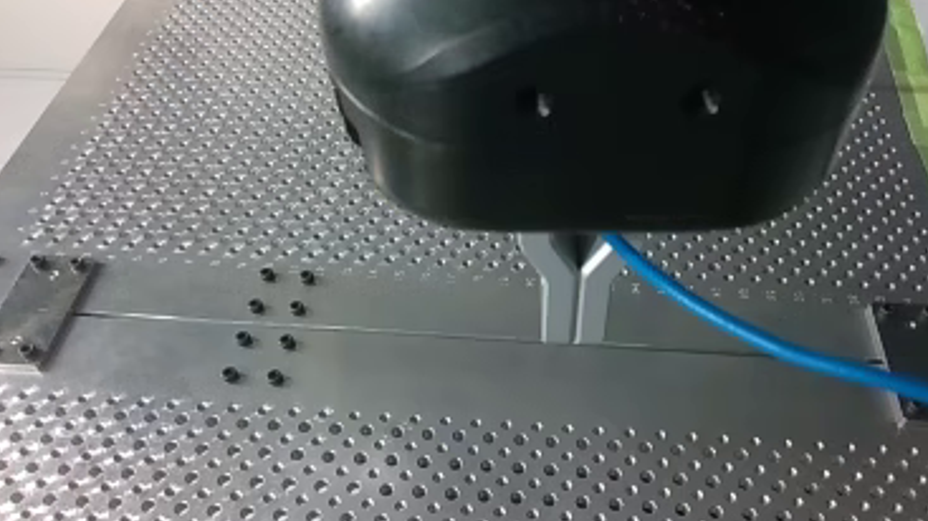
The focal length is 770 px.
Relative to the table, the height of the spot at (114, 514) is 0.0 centimeters.
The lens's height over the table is 43.7 centimeters.
